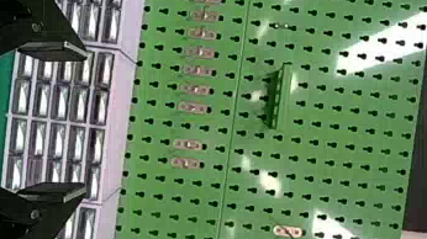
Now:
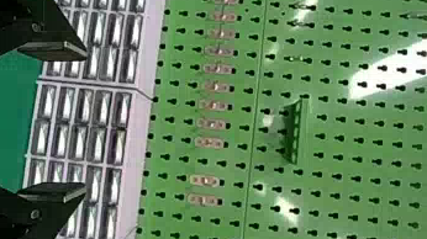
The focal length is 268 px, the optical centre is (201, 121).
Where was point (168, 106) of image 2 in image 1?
[152, 70]
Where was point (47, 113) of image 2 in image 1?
[27, 73]
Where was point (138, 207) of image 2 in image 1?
[122, 169]
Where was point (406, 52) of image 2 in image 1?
[388, 23]
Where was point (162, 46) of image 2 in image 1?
[146, 8]
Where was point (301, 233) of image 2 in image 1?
[278, 195]
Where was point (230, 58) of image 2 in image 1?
[215, 23]
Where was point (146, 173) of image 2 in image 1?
[130, 136]
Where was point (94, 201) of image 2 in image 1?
[78, 160]
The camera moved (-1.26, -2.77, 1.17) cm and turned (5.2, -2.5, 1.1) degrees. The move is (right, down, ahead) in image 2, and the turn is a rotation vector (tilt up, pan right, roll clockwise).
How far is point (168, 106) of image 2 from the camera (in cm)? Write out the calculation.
In image 1: (152, 70)
Lens distortion: small
Without the rotation = (152, 70) rotated by (-5.2, 2.5, -1.1) degrees = (164, 96)
Parallax in y = 96 - 106 = -10 px
Pixels from centre = 96 - 121 = -25 px
Depth = (focal length * move down - pixels from centre * move ahead) / parallax = (268 * (-2.77) - (-25) * 1.17) / (-10) = (-742.36 - (-29.25)) / (-10) = -713.11 / (-10) = 71.3 cm
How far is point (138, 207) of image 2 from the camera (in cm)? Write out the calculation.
In image 1: (122, 169)
Lens distortion: small
Without the rotation = (122, 169) rotated by (-5.2, 2.5, -1.1) degrees = (134, 195)
Parallax in y = 195 - 207 = -12 px
Pixels from centre = 195 - 121 = 74 px
Depth = (focal length * move down - pixels from centre * move ahead) / parallax = (268 * (-2.77) - 74 * 1.17) / (-12) = (-742.36 - 86.58) / (-12) = -828.94 / (-12) = 69.1 cm
